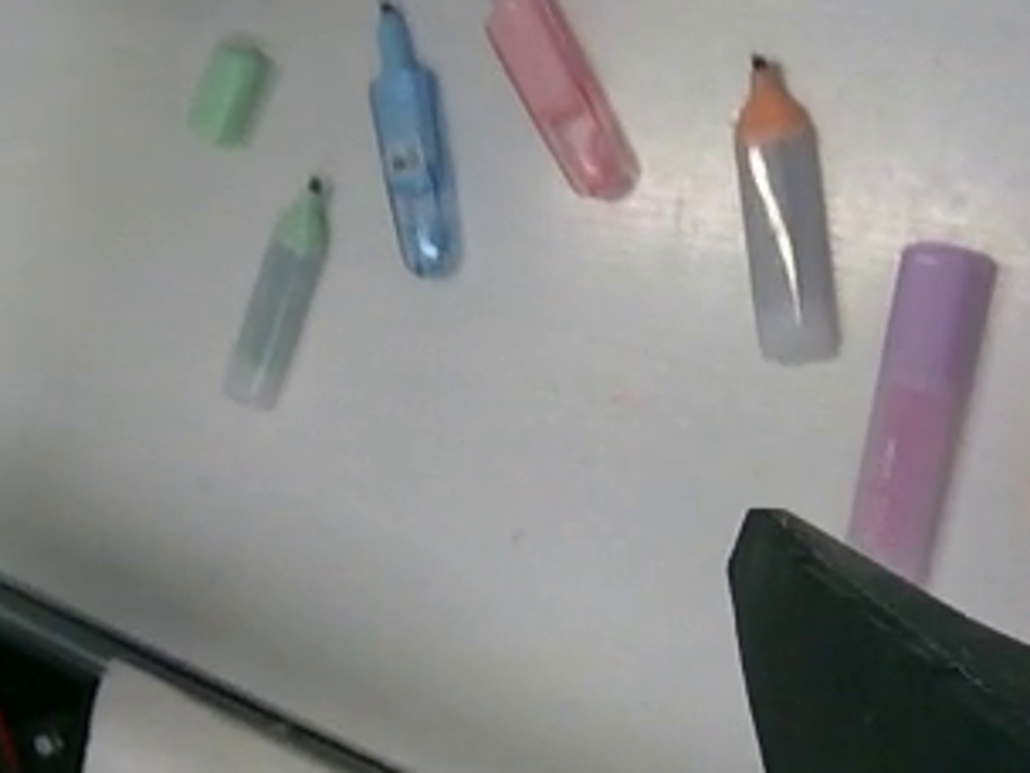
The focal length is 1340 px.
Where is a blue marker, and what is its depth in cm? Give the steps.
Position in the image: (404, 100)
Opposite edges: (388, 1), (435, 275)
Size in the image = sqrt((435 - 388)^2 + (275 - 1)^2) = 278 px
Real size ≈ 11.4 cm
Distance = focal length * real size / size in the image = 1340 * 11.4 / 278 = 54.9 cm
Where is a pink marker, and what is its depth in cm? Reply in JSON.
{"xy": [547, 66], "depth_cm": 49.4}
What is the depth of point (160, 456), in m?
0.625
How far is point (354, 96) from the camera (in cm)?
55.7
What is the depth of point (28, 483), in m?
0.678
